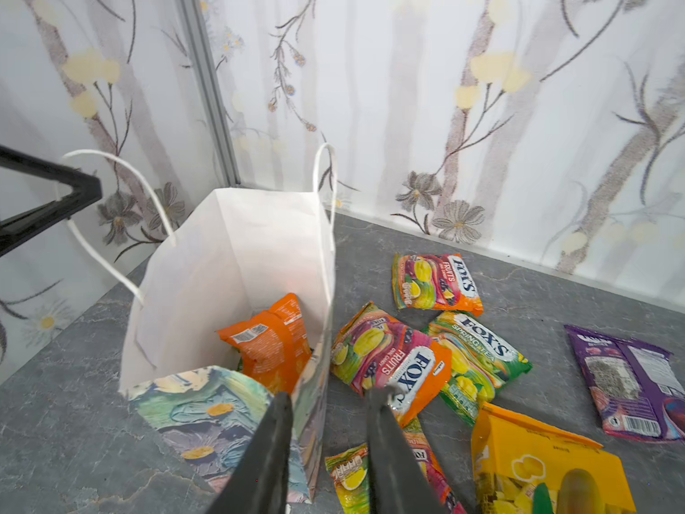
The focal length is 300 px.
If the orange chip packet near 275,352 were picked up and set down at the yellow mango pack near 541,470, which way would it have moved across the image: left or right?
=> Right.
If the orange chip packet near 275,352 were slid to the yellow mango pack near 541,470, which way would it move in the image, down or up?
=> Down.
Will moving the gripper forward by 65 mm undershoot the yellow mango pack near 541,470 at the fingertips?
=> Yep.
